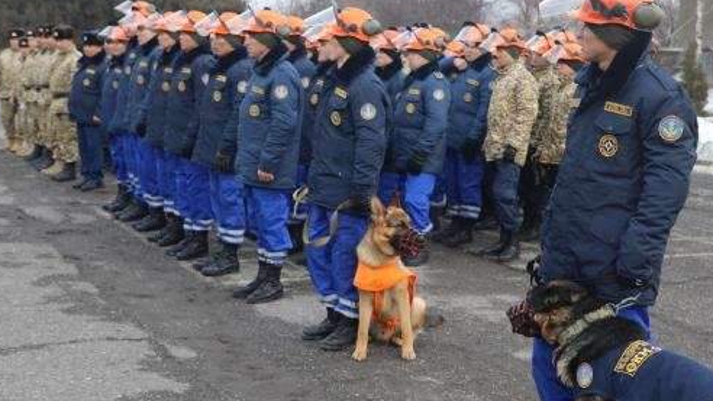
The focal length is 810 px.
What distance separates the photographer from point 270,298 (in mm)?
6712

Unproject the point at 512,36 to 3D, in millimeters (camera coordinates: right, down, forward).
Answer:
(1718, -1806, 8882)

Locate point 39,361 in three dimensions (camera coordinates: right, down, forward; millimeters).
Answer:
(-1970, 1000, 5128)

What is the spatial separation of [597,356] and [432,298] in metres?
3.88

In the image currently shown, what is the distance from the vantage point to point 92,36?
11.3 m

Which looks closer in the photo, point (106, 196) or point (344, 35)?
point (344, 35)

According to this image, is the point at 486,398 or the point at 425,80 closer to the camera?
the point at 486,398

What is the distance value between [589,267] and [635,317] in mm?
309

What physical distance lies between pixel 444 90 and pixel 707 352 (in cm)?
352

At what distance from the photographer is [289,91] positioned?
635cm

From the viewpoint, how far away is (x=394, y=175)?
8.07m

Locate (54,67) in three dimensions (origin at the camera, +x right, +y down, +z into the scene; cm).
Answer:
(-475, -210, 1281)

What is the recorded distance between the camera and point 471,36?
9581mm

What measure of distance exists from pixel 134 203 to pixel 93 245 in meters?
1.66

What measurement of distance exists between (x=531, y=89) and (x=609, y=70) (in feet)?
16.8

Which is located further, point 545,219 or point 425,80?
point 425,80

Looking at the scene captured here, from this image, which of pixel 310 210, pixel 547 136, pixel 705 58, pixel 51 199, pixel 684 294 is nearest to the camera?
pixel 310 210

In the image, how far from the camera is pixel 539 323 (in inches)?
135

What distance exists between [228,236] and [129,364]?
2380 millimetres

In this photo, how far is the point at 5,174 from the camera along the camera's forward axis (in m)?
13.0

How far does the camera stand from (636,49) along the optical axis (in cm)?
329

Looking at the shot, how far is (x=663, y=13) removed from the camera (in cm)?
321

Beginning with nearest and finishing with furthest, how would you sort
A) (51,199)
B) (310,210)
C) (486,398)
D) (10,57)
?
(486,398), (310,210), (51,199), (10,57)
